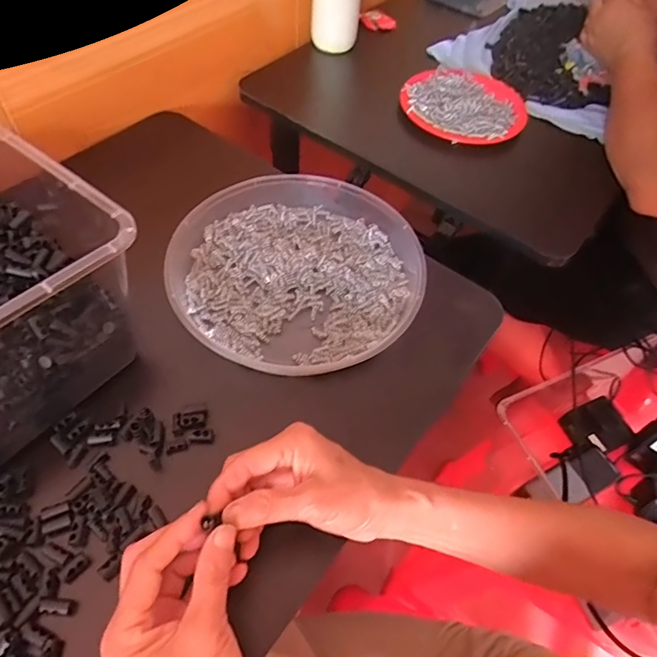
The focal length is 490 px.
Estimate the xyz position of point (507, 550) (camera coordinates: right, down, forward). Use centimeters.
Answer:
(12.1, 15.0, 33.0)

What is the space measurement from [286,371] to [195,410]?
78mm

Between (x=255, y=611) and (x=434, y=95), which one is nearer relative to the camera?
(x=255, y=611)

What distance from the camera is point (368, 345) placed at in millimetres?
422

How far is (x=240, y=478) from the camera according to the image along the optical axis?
302mm

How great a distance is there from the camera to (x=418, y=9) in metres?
0.818

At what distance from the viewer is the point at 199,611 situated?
25.9cm

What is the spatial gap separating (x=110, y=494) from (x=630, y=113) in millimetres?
681

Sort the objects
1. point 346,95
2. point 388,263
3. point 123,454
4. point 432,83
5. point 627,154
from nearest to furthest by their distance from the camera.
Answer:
point 123,454 → point 388,263 → point 627,154 → point 432,83 → point 346,95

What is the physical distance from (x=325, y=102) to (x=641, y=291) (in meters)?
0.556

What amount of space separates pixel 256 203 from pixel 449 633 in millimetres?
471

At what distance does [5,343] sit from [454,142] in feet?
1.762

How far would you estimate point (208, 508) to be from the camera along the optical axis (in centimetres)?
29.0

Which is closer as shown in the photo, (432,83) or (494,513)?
(494,513)

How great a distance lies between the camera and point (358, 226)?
51.6 centimetres

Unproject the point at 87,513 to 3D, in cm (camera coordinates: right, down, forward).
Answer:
(-16.9, 12.9, 34.3)

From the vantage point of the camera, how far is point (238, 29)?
71.4 cm

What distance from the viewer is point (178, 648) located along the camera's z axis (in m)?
0.250

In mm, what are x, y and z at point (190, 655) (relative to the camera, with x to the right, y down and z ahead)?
(-70, 167, 249)

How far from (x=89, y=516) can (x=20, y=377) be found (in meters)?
0.107

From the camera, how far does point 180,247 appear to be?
18.13 inches

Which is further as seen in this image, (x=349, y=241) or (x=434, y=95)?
(x=434, y=95)

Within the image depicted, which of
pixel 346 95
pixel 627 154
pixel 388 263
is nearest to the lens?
pixel 388 263
